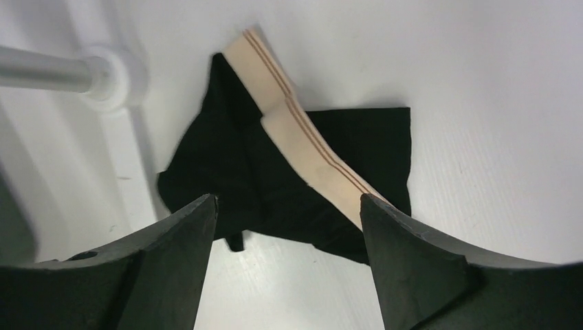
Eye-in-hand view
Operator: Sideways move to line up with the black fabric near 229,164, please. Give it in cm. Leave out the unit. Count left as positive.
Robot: 5.0
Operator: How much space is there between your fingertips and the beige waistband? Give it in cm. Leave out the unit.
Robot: 10.5
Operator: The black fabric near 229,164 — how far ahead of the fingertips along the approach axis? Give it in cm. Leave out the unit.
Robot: 8.2
